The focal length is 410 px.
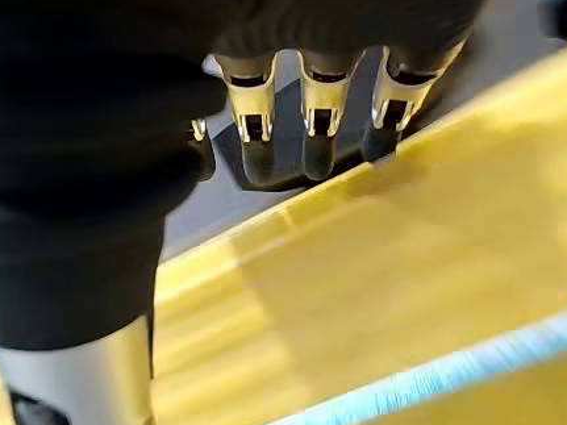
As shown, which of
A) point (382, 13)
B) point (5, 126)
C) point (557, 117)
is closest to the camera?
point (5, 126)

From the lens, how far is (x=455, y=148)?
12.3 centimetres

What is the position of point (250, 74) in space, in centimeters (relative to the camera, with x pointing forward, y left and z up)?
(13.4, 1.0, 4.3)

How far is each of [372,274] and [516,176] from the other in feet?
0.168

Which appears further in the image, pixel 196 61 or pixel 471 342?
pixel 471 342

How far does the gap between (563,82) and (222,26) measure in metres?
0.100

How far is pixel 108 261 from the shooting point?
0.203ft

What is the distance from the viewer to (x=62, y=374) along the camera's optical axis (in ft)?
0.227

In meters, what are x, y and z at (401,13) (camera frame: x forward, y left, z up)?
(0.082, -0.022, 0.037)

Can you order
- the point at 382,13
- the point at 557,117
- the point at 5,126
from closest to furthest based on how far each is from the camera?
the point at 5,126 → the point at 382,13 → the point at 557,117

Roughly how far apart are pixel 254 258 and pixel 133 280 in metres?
0.074

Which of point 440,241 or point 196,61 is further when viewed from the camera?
point 440,241

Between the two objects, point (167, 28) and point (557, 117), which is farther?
point (557, 117)

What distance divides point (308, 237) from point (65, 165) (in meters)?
0.093

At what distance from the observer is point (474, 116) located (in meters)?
0.119

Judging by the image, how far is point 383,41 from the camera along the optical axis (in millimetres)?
90

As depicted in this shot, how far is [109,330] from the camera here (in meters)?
0.069

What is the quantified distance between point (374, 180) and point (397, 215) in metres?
0.013

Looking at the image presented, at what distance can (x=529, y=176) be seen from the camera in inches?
4.78

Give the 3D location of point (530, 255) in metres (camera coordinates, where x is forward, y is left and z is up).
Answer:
(0.131, -0.078, -0.014)

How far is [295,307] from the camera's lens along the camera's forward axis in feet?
0.476

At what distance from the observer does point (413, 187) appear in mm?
128
